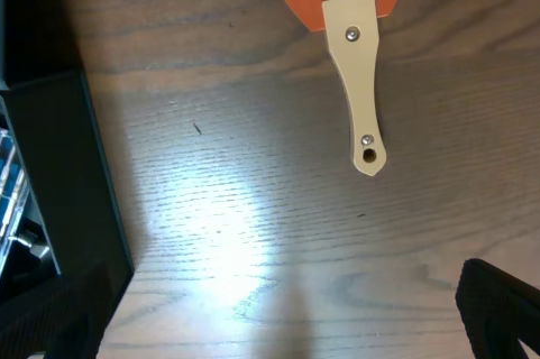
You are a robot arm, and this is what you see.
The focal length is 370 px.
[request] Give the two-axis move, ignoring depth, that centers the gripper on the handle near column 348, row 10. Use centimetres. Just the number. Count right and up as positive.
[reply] +4.1, +5.9
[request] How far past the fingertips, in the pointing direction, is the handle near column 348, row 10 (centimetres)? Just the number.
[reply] 17.8
